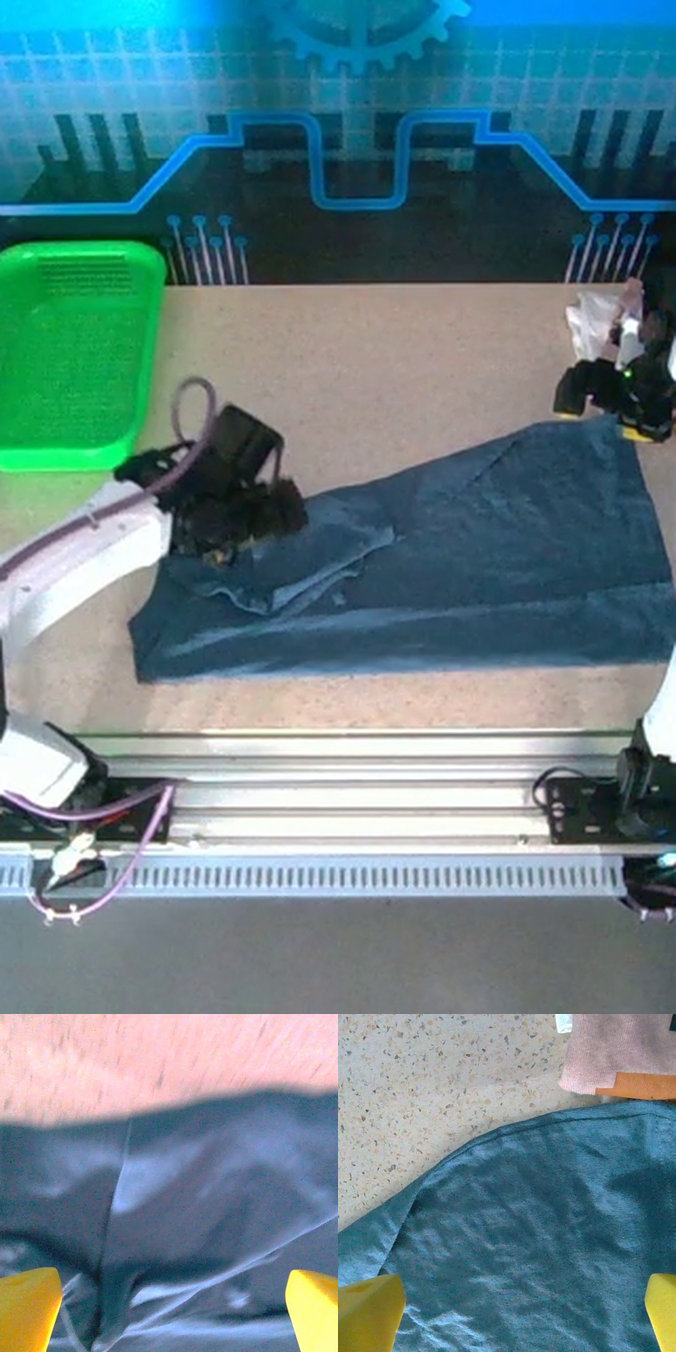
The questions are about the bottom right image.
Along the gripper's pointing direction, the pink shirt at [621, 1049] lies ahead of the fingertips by 4.1 cm.
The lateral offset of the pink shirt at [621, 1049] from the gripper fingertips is 3.5 cm to the right.
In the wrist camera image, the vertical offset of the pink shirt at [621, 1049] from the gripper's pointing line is 7.3 cm up.
